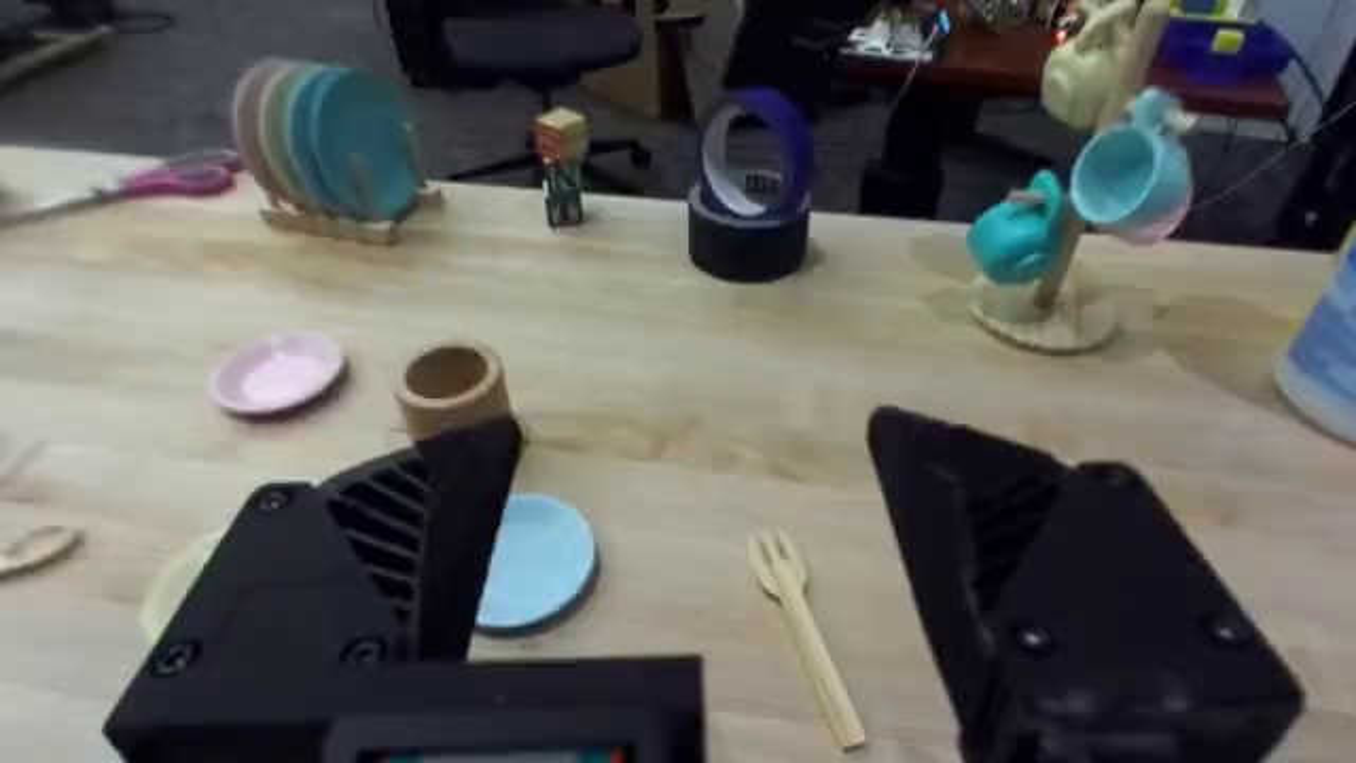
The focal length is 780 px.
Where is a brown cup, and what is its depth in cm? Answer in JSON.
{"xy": [450, 391], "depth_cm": 44.1}
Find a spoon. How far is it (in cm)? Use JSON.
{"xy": [774, 558], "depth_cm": 39.2}
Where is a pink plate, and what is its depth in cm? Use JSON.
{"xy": [284, 369], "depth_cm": 50.7}
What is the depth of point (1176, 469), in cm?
43.8
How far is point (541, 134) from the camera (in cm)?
60.6
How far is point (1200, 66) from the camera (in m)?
1.186
